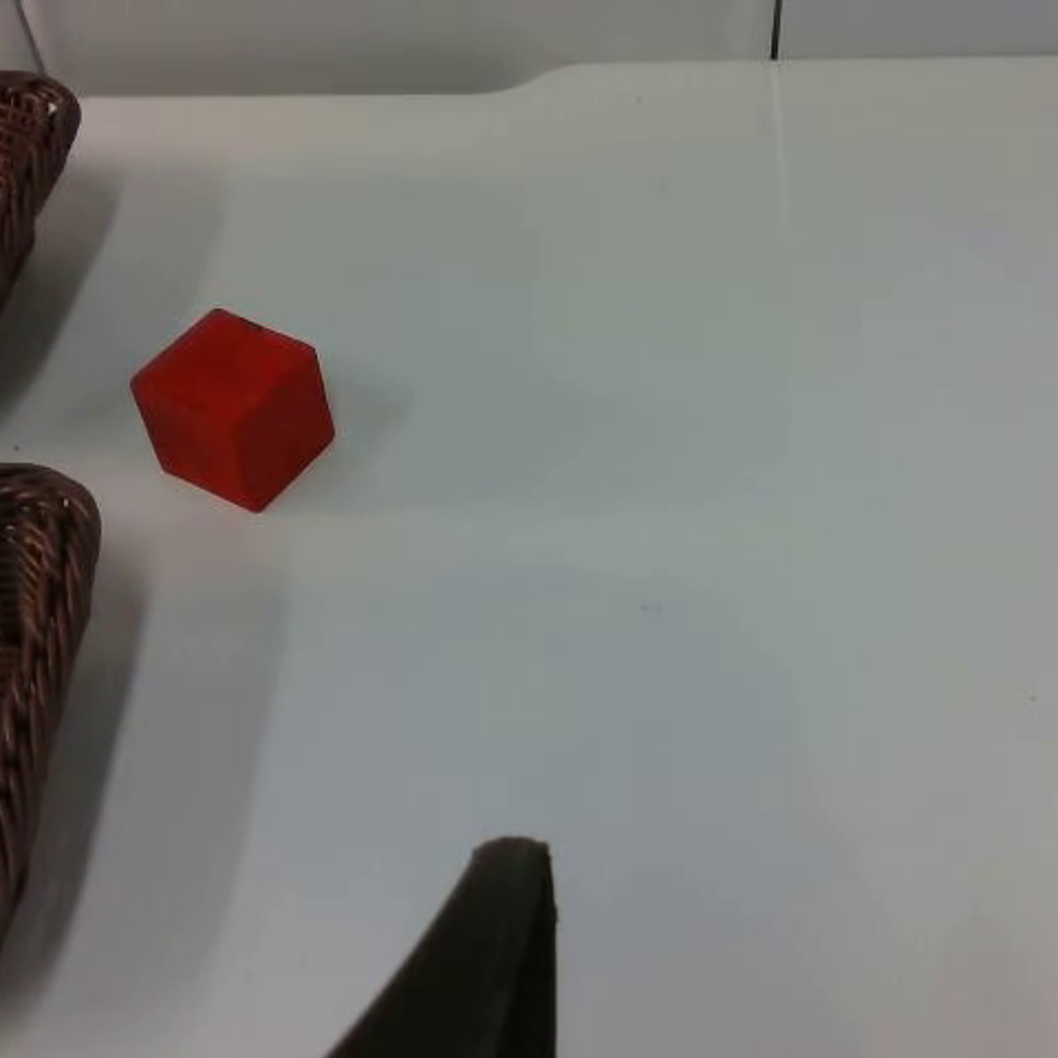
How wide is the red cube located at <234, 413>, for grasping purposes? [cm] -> 7.5
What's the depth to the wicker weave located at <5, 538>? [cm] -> 45.3
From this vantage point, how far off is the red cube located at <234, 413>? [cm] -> 49.2
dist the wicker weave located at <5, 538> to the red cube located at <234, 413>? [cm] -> 8.9
